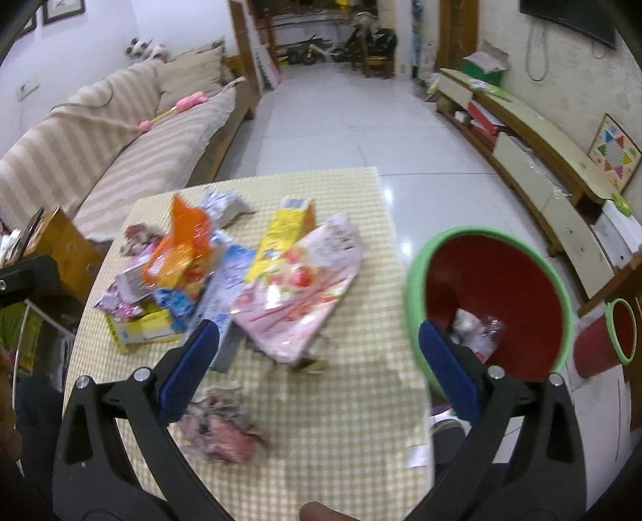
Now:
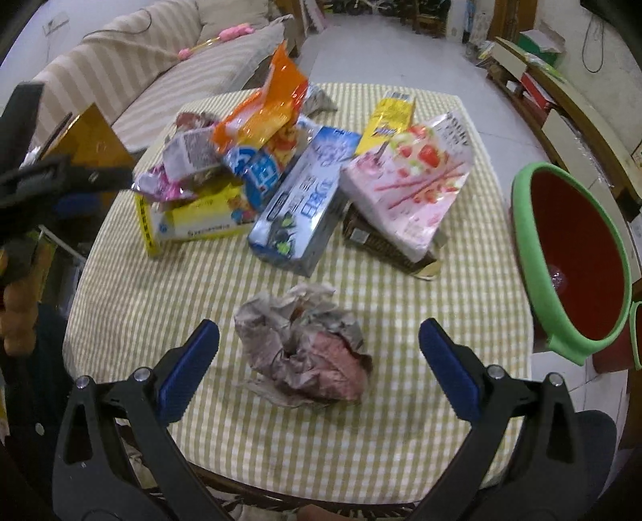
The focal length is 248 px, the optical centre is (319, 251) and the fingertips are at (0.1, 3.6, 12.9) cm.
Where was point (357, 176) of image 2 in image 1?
[235, 312]
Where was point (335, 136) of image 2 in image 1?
[237, 257]
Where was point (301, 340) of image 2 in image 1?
[210, 423]
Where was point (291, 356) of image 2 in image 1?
[205, 433]
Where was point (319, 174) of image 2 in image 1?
[224, 296]
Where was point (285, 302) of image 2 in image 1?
[201, 399]
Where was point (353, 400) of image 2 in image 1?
[243, 462]
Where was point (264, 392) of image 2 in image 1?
[194, 453]
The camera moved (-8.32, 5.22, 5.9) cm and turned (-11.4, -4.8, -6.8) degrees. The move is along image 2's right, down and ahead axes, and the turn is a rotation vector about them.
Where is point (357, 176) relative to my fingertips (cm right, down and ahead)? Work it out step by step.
Same point in image 1: (235, 312)
Lens distortion: too large to triangulate
Estimated depth ≈ 15.4 cm
Right of the camera ≈ 2.5 cm
Down from the camera ≈ -4.9 cm
From the fingertips = (right, down, depth) - fingertips = (2.5, -4.9, 15.4) - (0.1, 3.6, 12.9) = (2.4, -8.5, 2.5) cm
Would the fingertips close on that exact spot? no
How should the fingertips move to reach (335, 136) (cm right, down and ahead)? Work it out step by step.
Same point in image 1: (237, 257)
Lens distortion: small
Without the rotation = (237, 257) rotated by (11.4, 4.8, 6.8) degrees = (261, 199)
Shift in x = 261 - 335 = -74 px
Pixels from centre = 261 - 319 = -58 px
Depth = (focal length * move right - pixels from centre * move ahead) / shift = (248 * (-8.32) - (-58) * 5.9) / (-74) = (-2063.36 - (-342.2)) / (-74) = -1721.16 / (-74) = 23.3 cm
Right of the camera ≈ 1.6 cm
Down from the camera ≈ -11.8 cm
From the fingertips = (right, down, depth) - fingertips = (1.6, -11.8, 23.3) - (0.1, 3.6, 12.9) = (1.5, -15.4, 10.4) cm
Would the fingertips close on that exact spot? no
